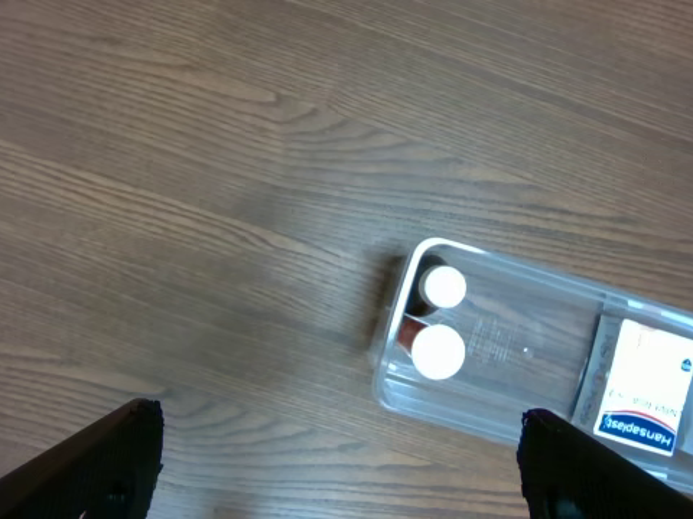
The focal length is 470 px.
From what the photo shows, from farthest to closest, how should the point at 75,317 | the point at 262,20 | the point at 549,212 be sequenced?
the point at 549,212
the point at 262,20
the point at 75,317

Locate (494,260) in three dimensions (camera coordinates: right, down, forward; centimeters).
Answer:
(14.1, 0.1, 44.9)

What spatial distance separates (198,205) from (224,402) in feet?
0.58

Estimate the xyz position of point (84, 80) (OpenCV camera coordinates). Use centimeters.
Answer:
(-23.2, -15.9, 41.0)

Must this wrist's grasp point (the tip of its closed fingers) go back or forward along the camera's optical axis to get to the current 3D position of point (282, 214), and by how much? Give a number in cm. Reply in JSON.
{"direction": "forward", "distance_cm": 33.2}

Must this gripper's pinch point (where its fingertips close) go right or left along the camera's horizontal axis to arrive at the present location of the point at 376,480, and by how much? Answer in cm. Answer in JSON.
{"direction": "right", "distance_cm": 2.9}

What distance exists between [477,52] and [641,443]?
1.349 ft

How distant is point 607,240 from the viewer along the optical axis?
18.28 inches

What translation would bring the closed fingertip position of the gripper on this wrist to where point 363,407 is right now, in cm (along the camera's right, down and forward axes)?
(1.7, 10.2, 33.5)

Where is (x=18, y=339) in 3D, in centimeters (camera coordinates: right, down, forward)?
(-28.3, 6.9, 39.7)

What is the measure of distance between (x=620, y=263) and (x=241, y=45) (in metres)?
0.42

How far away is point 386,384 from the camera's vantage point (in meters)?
0.43

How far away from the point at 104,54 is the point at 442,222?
13.45 inches

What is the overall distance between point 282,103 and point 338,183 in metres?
0.09

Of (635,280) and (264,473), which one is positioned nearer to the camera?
(264,473)

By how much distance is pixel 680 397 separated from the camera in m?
0.46

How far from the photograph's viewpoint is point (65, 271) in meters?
0.40

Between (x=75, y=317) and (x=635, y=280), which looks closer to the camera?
(x=75, y=317)

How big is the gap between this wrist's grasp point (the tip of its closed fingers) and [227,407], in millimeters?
352

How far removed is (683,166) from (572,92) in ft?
0.46

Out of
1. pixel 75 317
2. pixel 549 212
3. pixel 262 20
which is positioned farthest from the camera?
pixel 549 212

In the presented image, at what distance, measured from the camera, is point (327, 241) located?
0.43 meters

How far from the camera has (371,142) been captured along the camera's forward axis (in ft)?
1.44

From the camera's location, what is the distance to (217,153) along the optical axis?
1.382 ft

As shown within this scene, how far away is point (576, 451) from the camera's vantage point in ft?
0.24

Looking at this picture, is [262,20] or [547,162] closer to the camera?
[262,20]

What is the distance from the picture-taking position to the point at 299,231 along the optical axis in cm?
42.8
